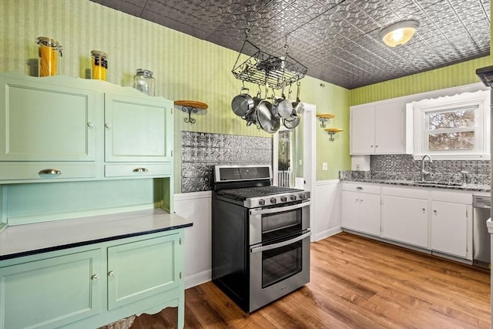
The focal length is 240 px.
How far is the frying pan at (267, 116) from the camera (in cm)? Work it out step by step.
Edge pixels: (259, 101), (275, 132)
True size ≈ 38.2 cm
Size in the image = √((275 − 259)² + (132 − 101)²) = 35 px
Depth = focal length × true size / size in the image = 240 × 38.2 / 35 = 261.9 cm
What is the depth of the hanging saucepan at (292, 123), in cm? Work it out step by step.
Edge pixels: (282, 123), (300, 119)
True size ≈ 21.3 cm
Size in the image = √((300 − 282)² + (123 − 119)²) = 18 px
Depth = focal length × true size / size in the image = 240 × 21.3 / 18 = 284.0 cm
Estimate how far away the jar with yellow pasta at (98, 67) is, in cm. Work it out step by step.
Edge pixels: (98, 50), (99, 80)
True size ≈ 22.4 cm
Size in the image = √((99 − 98)² + (80 − 50)²) = 30 px
Depth = focal length × true size / size in the image = 240 × 22.4 / 30 = 179.2 cm
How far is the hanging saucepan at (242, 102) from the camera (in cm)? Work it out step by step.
Edge pixels: (249, 90), (232, 111)
True size ≈ 27.8 cm
Size in the image = √((249 − 232)² + (111 − 90)²) = 27 px
Depth = focal length × true size / size in the image = 240 × 27.8 / 27 = 247.1 cm
